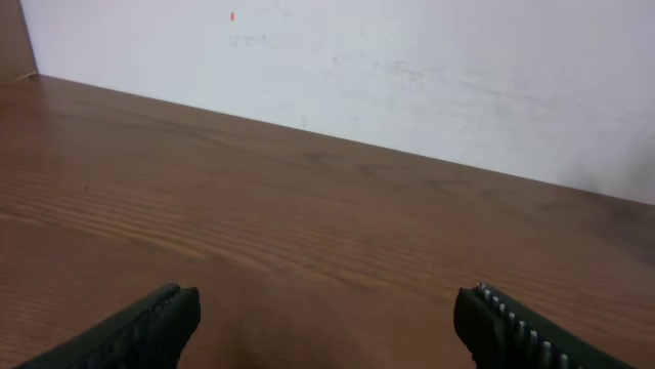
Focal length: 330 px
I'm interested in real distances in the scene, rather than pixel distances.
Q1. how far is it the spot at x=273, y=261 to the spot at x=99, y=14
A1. 526 millimetres

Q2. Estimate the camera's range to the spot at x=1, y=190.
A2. 340 millimetres

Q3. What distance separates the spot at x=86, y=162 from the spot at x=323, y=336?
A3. 358 millimetres

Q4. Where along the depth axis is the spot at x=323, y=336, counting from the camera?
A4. 273 millimetres

